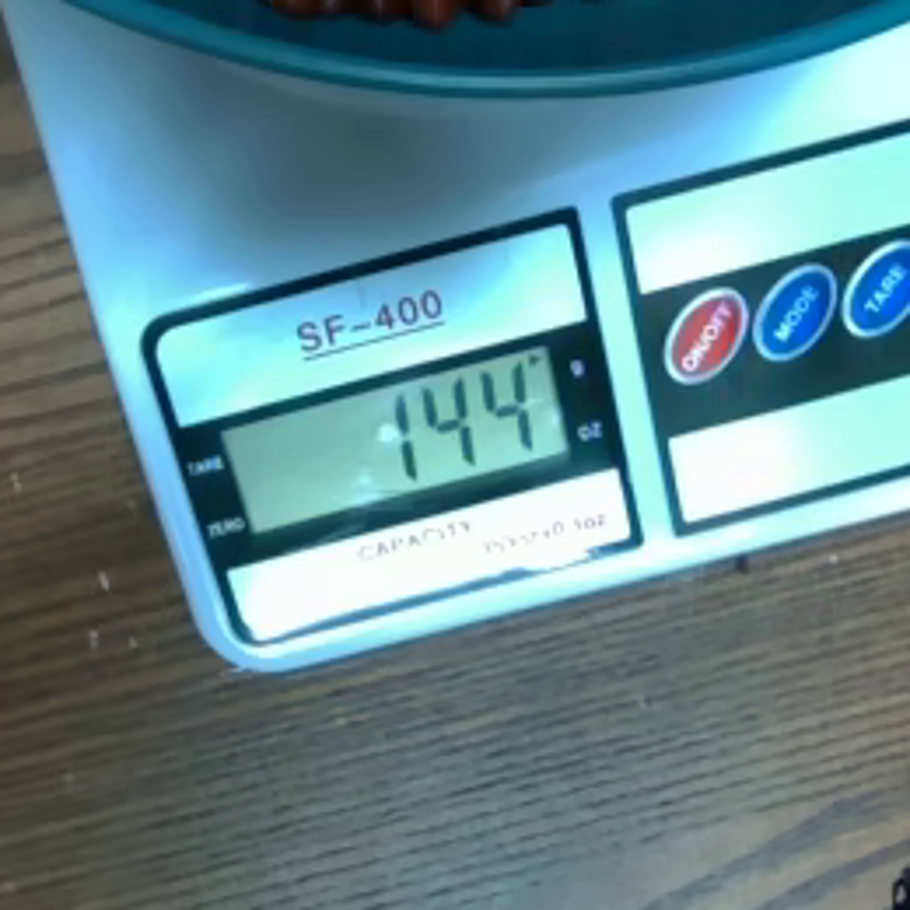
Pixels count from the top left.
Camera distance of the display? 7.1 inches
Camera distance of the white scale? 6.9 inches
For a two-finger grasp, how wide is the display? 0.7 inches
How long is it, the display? 2.0 inches
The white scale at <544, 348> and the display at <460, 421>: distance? 0.7 inches
